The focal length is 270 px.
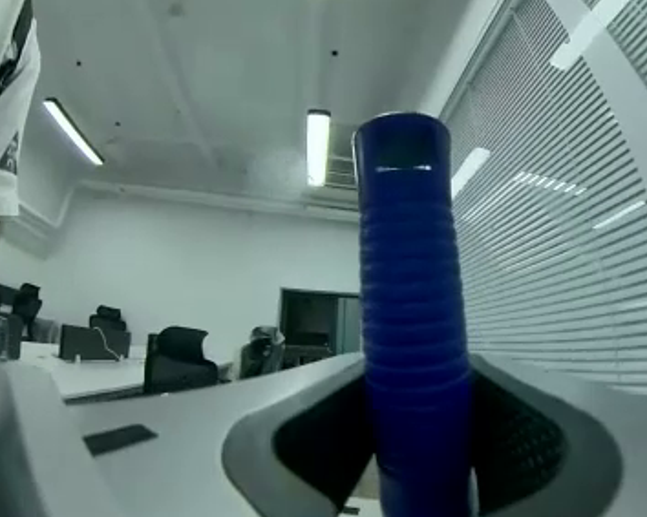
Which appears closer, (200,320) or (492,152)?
(492,152)

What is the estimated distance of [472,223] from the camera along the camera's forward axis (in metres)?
1.01

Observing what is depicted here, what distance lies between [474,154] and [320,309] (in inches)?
148.11

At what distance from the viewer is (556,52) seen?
0.45 metres

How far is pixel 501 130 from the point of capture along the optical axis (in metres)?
0.78

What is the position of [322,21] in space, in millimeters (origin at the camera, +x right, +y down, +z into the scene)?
(-179, -2245, 2161)

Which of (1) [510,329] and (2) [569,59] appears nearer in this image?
(2) [569,59]

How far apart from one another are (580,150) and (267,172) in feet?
14.76

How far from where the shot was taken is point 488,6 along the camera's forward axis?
2.620 feet

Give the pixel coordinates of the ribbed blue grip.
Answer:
(415, 337)

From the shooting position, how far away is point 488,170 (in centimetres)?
87.7

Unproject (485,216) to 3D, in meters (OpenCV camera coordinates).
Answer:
(0.598, -0.150, 0.900)

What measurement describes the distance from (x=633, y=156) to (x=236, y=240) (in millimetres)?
4611

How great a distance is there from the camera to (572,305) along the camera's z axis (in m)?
0.46

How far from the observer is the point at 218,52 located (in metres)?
2.61

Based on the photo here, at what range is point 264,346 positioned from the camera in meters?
2.20

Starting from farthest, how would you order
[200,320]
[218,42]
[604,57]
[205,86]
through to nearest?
[200,320]
[205,86]
[218,42]
[604,57]

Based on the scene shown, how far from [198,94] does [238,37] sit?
100.1 centimetres
